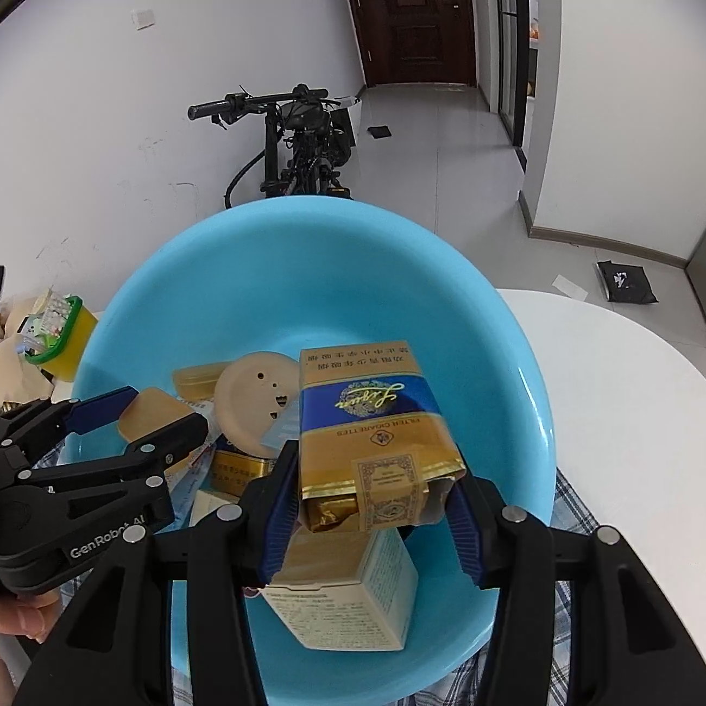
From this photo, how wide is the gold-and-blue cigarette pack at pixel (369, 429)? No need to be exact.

Around 49 mm.

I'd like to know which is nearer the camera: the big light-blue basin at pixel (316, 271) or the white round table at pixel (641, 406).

The big light-blue basin.

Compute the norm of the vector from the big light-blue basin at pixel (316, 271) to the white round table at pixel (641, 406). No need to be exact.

Around 324 mm.

